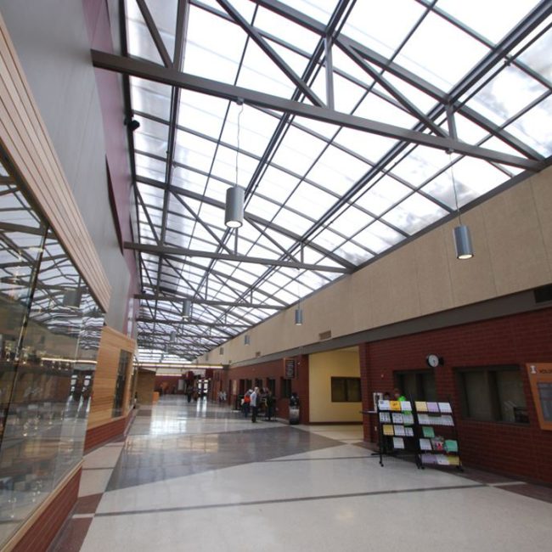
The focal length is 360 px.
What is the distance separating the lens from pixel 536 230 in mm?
6172

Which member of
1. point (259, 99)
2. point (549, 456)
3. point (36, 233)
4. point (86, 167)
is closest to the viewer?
point (36, 233)

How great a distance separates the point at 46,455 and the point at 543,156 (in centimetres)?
800

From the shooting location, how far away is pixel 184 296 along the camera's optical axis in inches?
923

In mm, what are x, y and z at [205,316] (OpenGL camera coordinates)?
(-4904, -2823, -25547)

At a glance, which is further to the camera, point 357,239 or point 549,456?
point 357,239

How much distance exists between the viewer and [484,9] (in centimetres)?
473

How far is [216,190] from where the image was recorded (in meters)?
10.3

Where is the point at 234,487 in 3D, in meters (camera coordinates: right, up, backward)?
(-0.63, -3.22, -5.57)

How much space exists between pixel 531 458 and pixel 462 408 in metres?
1.60

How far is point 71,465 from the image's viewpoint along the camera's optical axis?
430 cm

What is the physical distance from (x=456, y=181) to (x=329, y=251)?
5.00 meters

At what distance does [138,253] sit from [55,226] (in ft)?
44.9

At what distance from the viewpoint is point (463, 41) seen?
5.15 m

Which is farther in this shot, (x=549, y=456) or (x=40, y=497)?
(x=549, y=456)

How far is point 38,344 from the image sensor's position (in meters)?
2.61

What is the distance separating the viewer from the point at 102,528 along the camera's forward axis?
3.88 meters

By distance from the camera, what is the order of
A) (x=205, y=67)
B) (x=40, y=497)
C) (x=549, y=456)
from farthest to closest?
1. (x=205, y=67)
2. (x=549, y=456)
3. (x=40, y=497)

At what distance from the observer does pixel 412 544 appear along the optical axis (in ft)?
11.8

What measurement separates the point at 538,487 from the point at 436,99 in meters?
6.36

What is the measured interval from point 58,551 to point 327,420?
12.9 meters

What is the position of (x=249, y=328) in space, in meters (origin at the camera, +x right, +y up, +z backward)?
(-1.75, -3.41, -23.83)

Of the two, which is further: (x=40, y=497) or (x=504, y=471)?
(x=504, y=471)
